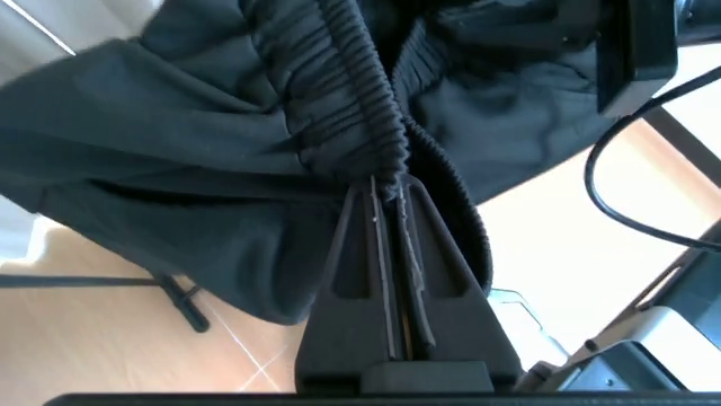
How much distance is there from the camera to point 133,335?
1.184 metres

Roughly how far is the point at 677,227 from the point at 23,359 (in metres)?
2.293

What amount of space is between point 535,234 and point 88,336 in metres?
1.562

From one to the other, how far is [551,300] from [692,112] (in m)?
0.826

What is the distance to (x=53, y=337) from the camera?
1176 millimetres

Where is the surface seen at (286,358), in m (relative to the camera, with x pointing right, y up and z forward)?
(-0.224, -0.493, 1.181)

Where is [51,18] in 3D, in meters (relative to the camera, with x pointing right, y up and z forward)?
(-0.600, 0.367, 0.721)

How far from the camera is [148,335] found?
1.186m

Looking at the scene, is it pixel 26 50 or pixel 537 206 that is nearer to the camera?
pixel 26 50

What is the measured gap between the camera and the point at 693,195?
137.7cm

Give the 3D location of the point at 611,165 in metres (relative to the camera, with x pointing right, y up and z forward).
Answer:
(0.983, 0.152, 1.407)

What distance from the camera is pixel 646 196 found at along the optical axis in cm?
137.8

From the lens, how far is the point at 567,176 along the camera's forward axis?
139.5 cm

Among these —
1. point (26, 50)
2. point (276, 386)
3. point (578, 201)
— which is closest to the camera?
point (26, 50)

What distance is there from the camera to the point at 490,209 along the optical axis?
1361mm

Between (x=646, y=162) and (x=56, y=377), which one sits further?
(x=646, y=162)

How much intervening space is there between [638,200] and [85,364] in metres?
2.007

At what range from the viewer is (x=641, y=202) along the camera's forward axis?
4.502 feet

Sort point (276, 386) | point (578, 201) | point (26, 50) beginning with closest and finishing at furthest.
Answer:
point (26, 50) < point (276, 386) < point (578, 201)

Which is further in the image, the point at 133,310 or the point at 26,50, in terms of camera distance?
the point at 133,310

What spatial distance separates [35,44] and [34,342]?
3.144ft

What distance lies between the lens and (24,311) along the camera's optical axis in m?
1.190

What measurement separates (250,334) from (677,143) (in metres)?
1.707
